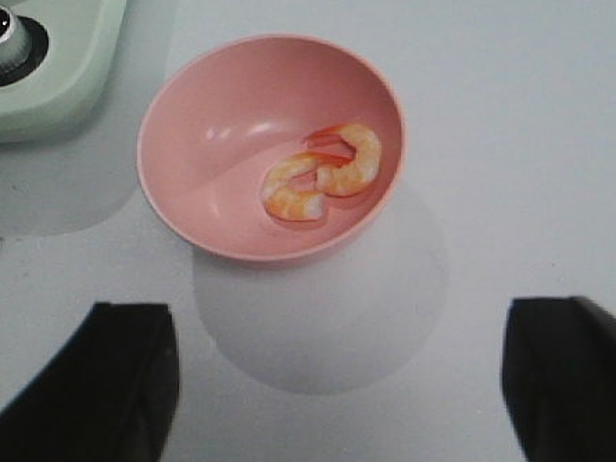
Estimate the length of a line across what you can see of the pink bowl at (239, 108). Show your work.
True size ≈ 13.1 cm
Edge pixels: (138, 149), (403, 149)
Size in pixels = 403 - 138 = 265 px
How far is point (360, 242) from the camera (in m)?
0.371
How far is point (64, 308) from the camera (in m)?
0.359
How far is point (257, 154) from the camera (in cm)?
39.0
